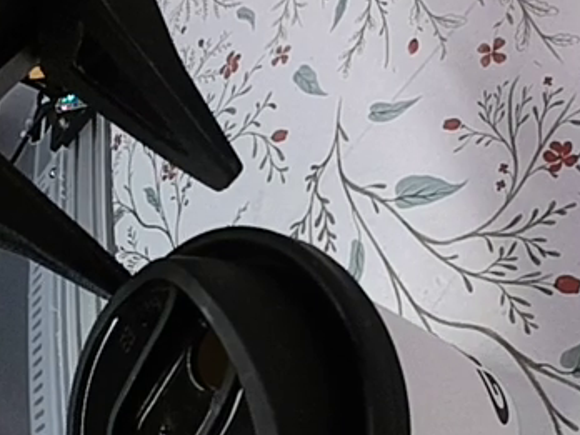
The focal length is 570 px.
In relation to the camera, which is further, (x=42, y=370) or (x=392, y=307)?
(x=42, y=370)

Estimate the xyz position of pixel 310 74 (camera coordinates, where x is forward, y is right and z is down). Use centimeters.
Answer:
(29.4, 1.1, -7.6)

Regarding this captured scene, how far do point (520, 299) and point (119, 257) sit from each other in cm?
27.0

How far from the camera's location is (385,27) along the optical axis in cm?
26.7

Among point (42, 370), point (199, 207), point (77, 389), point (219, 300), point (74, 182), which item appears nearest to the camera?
point (219, 300)

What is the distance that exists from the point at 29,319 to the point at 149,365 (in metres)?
0.390

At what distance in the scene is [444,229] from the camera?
213 mm

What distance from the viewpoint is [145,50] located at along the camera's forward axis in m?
0.129

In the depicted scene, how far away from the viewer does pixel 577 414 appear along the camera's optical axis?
0.156 m

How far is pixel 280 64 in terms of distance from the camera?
31.4 centimetres

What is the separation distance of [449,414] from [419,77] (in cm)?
16.7

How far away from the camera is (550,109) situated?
0.195 meters

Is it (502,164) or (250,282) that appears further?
(502,164)

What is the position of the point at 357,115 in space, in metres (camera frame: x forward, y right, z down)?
(0.262, 0.032, -0.047)

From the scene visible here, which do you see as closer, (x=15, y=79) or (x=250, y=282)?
(x=250, y=282)

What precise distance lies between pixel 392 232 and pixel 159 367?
13.8cm

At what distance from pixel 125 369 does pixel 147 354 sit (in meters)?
0.013

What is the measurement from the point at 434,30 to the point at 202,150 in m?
0.151

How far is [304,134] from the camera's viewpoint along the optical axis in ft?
0.927

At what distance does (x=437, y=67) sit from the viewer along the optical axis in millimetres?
238

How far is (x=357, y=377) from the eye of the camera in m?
0.090

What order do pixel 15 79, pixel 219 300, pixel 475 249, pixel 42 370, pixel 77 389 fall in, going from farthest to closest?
pixel 42 370 > pixel 475 249 > pixel 15 79 > pixel 77 389 > pixel 219 300

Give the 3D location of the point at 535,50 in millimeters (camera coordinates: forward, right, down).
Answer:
(206, 98, -67)
